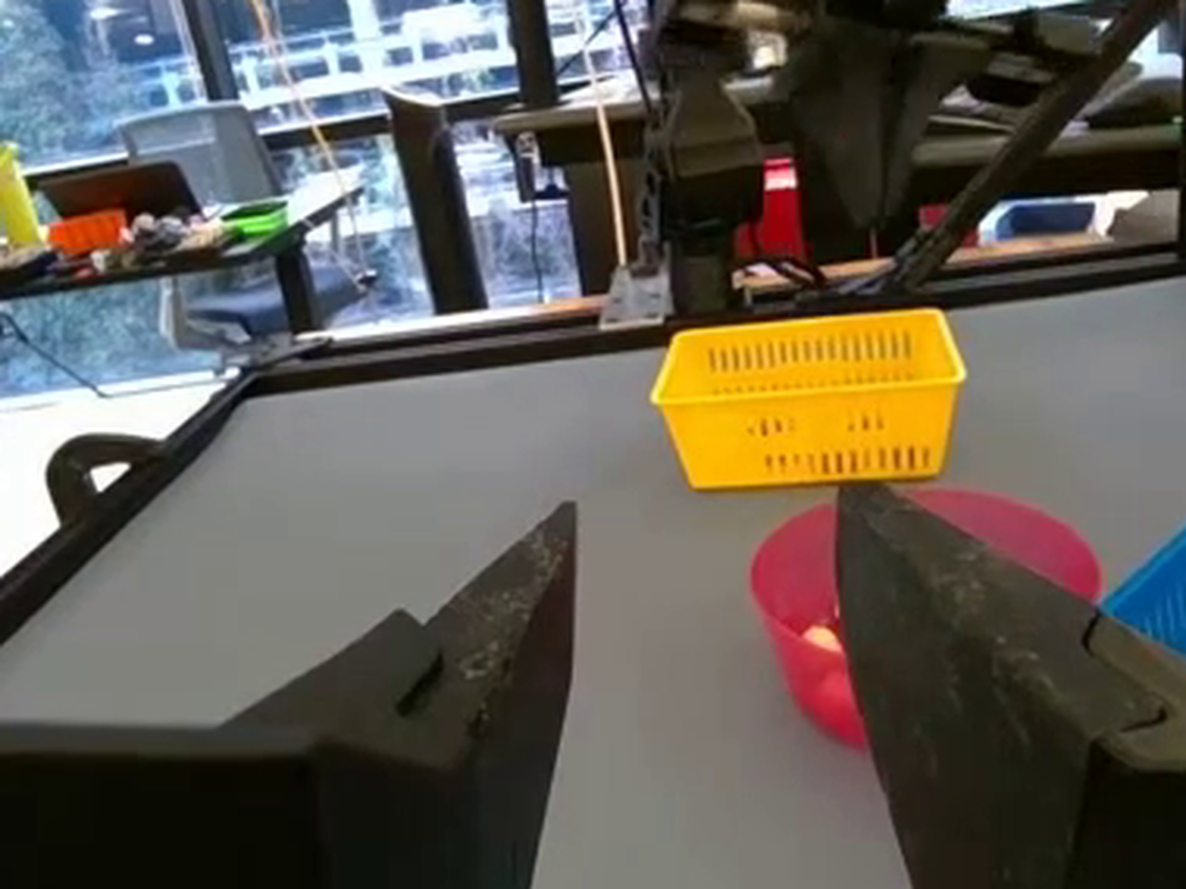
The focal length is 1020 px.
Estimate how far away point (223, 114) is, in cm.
336.5
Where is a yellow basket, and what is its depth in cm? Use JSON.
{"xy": [808, 402], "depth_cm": 50.3}
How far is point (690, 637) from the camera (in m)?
0.424
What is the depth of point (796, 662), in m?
0.353
